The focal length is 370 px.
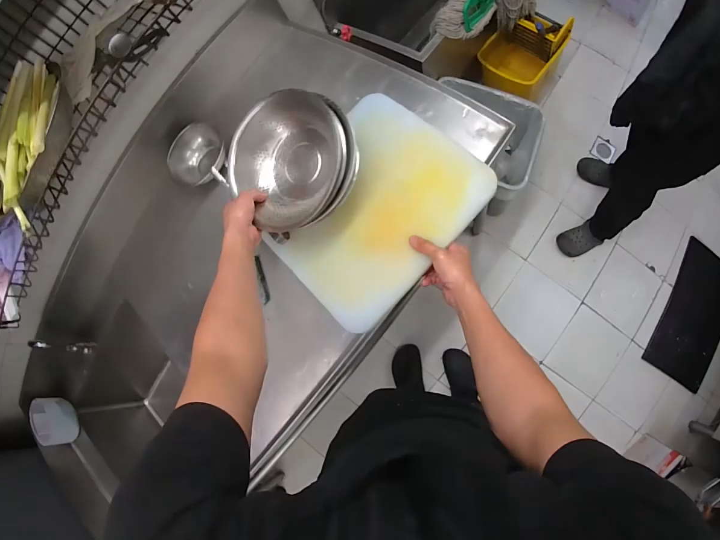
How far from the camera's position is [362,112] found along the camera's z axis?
730 millimetres

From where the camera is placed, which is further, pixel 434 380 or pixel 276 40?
pixel 434 380

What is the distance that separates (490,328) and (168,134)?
83.2cm

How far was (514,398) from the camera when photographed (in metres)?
0.40

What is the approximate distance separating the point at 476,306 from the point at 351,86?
1.836 ft

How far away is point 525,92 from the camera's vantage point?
133.1 centimetres

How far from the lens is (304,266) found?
0.70 meters

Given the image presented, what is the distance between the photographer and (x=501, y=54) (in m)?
1.50

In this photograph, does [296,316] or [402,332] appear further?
[402,332]

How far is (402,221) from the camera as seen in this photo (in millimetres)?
653

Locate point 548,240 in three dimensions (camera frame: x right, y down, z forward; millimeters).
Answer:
(765, -111, 1369)

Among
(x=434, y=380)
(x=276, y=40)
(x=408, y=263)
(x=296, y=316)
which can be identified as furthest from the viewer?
(x=434, y=380)

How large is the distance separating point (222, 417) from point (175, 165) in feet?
2.37

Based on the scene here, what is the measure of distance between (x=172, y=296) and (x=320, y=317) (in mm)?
379

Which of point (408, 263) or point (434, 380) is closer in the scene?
point (408, 263)

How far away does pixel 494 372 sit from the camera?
452 millimetres

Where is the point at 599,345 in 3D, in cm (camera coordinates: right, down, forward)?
(98.0, 33.2, 127.9)

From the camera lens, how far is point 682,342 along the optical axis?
45.11 inches

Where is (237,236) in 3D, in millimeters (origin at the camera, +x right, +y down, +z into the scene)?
(-199, -53, 579)

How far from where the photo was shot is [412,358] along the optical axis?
4.799 feet

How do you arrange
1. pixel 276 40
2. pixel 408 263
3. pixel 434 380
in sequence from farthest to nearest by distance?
pixel 434 380 > pixel 276 40 > pixel 408 263

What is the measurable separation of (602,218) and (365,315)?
1.12 metres

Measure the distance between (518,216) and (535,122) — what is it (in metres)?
0.45
